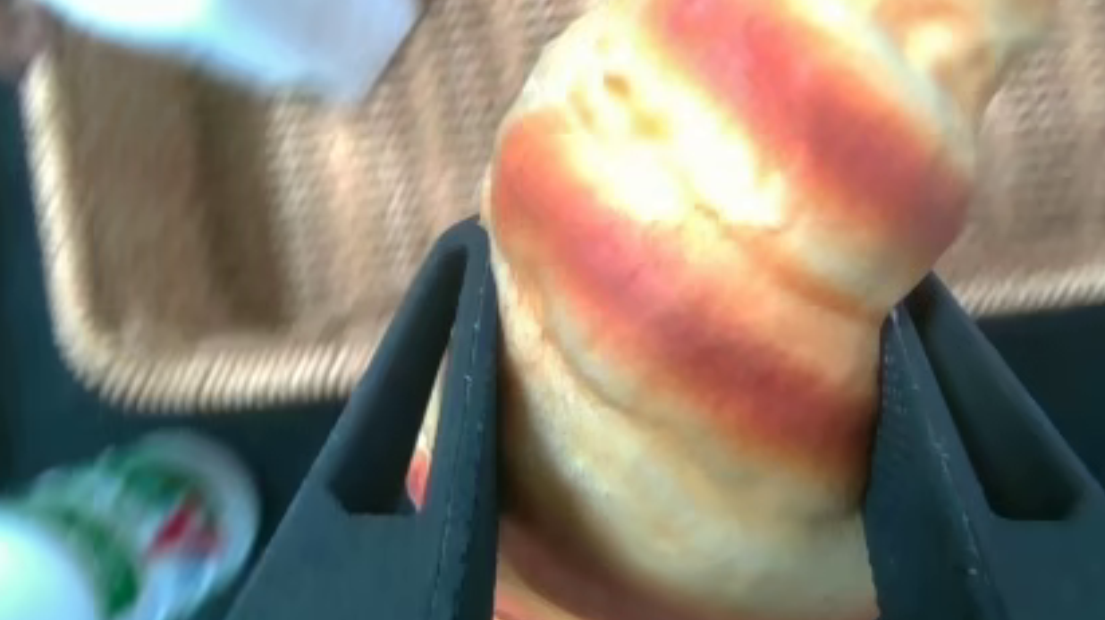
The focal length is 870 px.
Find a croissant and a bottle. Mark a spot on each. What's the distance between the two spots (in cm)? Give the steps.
Croissant: at (730, 183), depth: about 8.4 cm
Bottle: at (33, 586), depth: about 18.8 cm
Gap in the image plane: about 15.6 cm
Depth gap = 18.8 - 8.4 = 10.4 cm
Total distance = sqrt(gap in the image plane^2 + depth gap^2) = sqrt(15.6^2 + 10.4^2) = 18.7 cm
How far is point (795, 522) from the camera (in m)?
0.096
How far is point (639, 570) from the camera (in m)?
0.096
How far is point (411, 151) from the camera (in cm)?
27.3
